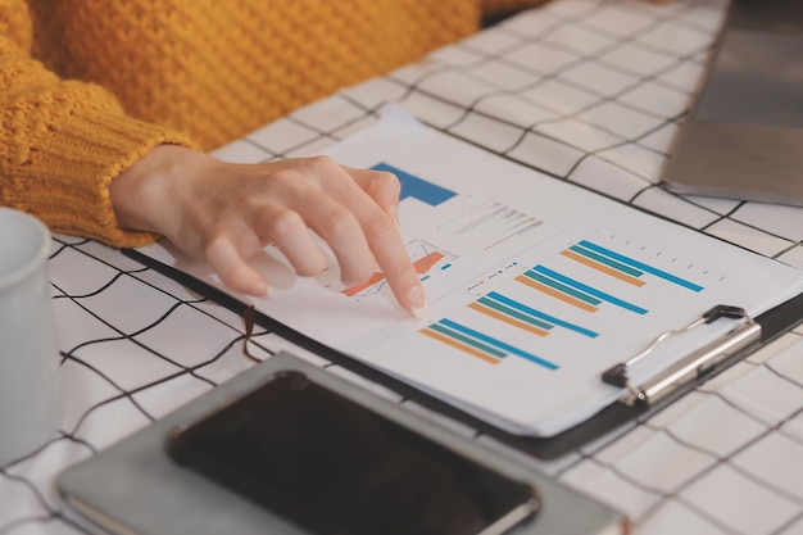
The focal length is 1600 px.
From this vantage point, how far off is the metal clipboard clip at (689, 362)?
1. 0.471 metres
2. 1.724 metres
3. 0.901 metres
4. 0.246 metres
3
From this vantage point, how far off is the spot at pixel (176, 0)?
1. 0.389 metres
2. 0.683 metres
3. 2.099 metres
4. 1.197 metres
4
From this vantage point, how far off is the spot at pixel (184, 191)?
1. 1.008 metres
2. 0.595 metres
1
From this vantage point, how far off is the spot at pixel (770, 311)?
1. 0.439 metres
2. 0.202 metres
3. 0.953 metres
3
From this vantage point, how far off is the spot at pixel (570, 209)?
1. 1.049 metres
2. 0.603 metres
1
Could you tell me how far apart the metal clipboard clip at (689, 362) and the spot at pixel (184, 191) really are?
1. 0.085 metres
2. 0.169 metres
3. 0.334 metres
3
